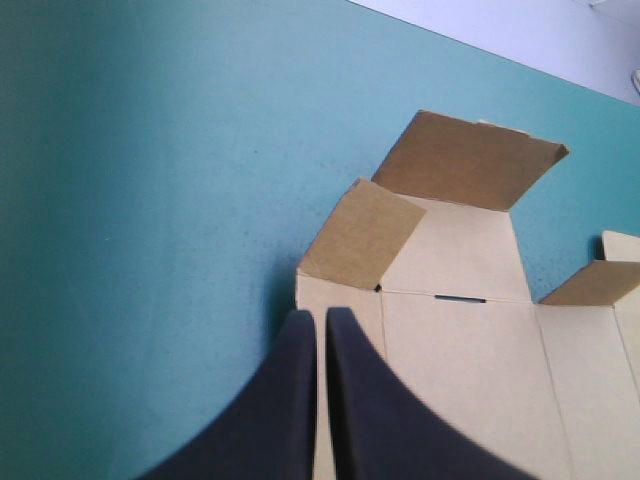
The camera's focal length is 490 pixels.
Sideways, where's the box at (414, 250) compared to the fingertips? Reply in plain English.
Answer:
For the box: 3.7 inches right.
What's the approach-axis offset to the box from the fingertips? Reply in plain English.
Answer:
Roughly 12.8 inches.
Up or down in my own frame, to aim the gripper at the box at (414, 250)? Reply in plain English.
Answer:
It's down in the gripper's frame.
